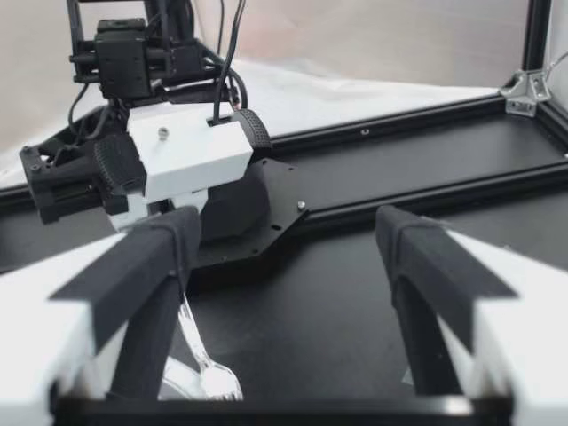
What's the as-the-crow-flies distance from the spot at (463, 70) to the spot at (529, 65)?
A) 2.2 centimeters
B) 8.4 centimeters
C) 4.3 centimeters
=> B)
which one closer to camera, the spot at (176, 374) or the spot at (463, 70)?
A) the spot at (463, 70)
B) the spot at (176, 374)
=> B)
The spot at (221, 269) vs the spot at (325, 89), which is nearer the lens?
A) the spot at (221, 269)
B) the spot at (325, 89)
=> A)
